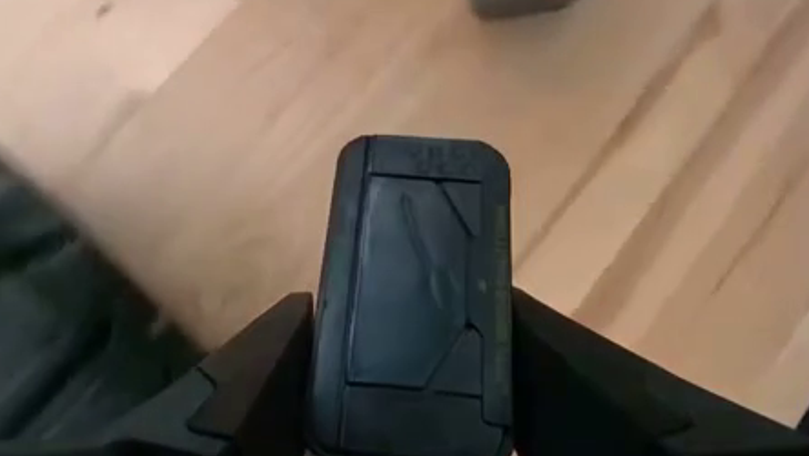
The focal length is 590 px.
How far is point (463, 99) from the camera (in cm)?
29.8
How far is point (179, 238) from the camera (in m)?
0.259
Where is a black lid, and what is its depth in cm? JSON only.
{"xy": [412, 342], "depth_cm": 8.7}
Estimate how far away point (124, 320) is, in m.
0.188
